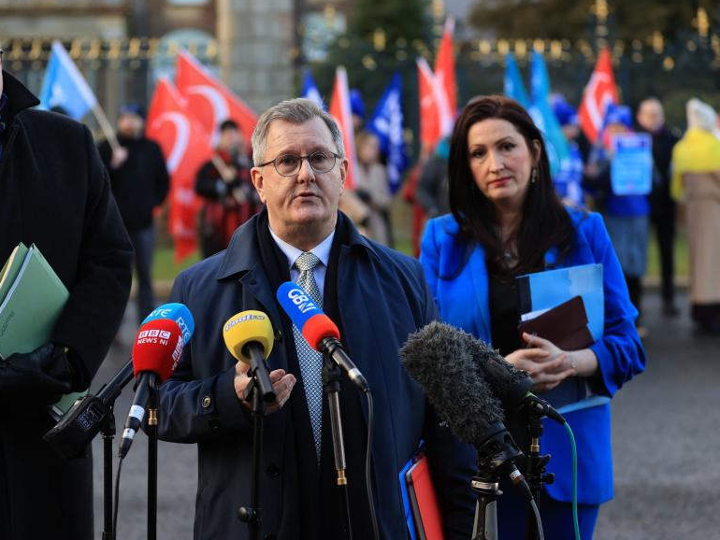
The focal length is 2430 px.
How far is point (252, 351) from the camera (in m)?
5.373
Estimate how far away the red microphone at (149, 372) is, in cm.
529.0
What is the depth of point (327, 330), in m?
5.355
